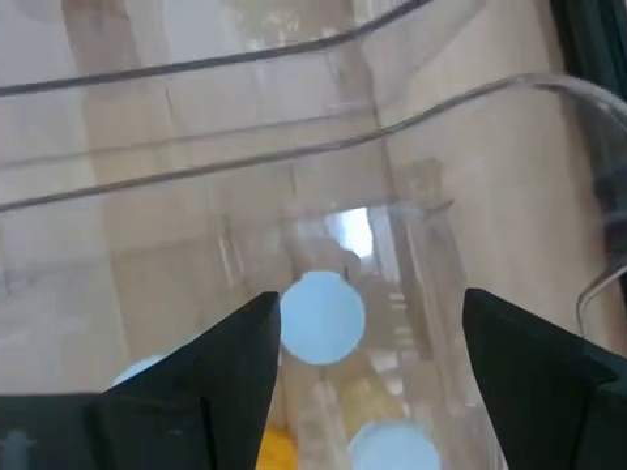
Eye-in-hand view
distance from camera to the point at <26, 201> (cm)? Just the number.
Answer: 19.2
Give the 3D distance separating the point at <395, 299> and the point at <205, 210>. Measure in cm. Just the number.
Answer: 9.7
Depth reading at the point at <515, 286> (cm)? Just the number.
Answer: 20.0
